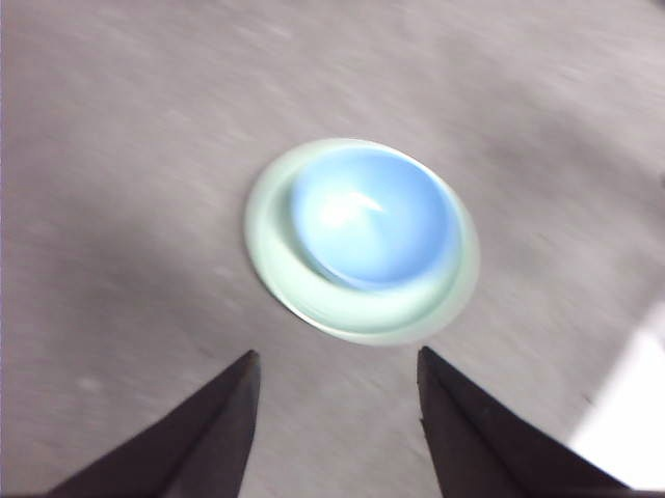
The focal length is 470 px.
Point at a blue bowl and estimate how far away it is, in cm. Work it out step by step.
Position in the image: (375, 220)
Edges: (301, 244), (440, 185)
Size in the image = sqrt((440 - 301)**2 + (244 - 185)**2) = 151 px
Real size ~ 13.6 cm
Depth = focal length * real size / size in the image = 470 * 13.6 / 151 = 42.3 cm
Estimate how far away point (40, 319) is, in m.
0.355
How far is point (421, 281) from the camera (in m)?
0.429
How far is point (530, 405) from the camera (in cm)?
40.7
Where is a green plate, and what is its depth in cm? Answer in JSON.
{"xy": [400, 315], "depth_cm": 41.6}
